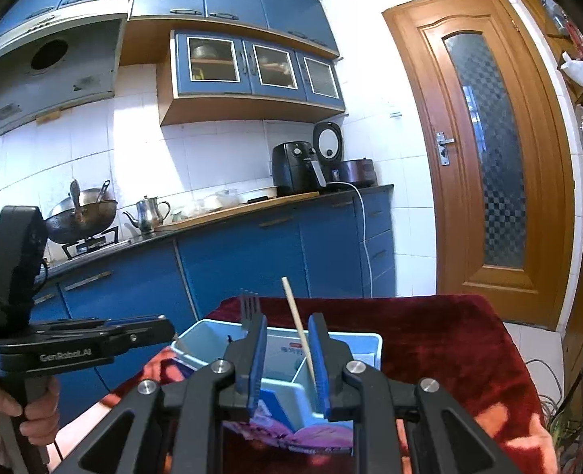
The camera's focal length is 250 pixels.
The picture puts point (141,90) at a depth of 0.946 meters.
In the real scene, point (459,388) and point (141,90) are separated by 1.549 meters, point to point.
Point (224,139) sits 1.272 meters from the camera.
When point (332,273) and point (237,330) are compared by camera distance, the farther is point (332,273).
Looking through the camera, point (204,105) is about 0.973 meters away.
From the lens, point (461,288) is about 1.147 meters away.
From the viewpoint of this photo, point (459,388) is 0.190 meters away.
